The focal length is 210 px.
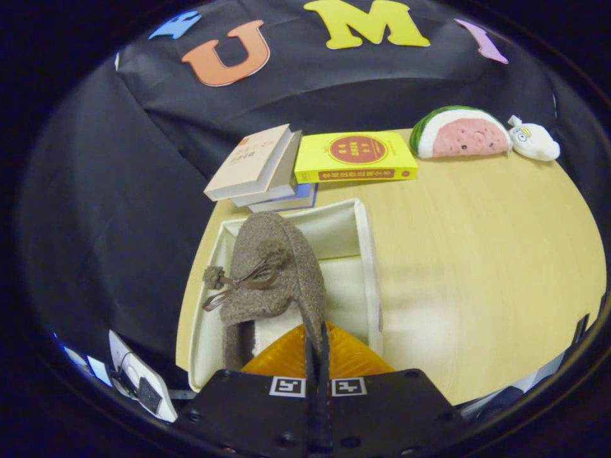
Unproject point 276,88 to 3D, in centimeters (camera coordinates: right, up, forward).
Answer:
(-11.8, 56.3, 54.8)

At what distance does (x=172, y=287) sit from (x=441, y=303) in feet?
3.173

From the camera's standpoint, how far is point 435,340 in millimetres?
209

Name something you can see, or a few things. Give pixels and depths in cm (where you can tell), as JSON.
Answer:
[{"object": "open white storage box", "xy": [366, 254], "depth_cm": 17.3}, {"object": "brown fuzzy shoe", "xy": [271, 274]}]

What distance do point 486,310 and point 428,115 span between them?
0.508 m

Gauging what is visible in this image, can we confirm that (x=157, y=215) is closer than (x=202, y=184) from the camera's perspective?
Yes

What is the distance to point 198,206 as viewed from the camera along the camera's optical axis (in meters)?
0.870

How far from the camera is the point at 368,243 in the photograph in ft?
0.587

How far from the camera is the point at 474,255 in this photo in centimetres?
26.0

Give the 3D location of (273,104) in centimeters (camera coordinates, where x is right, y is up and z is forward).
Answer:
(-13.0, 51.7, 60.7)

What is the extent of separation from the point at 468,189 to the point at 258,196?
0.477 meters

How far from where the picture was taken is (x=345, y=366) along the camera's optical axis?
78 mm

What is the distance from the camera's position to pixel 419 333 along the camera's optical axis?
228mm

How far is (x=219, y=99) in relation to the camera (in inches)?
22.49

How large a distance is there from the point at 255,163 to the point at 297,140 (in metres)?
0.165

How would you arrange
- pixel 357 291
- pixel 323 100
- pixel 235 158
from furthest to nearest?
pixel 323 100 → pixel 235 158 → pixel 357 291

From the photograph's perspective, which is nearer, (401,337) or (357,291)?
(401,337)

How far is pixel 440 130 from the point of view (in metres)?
0.344
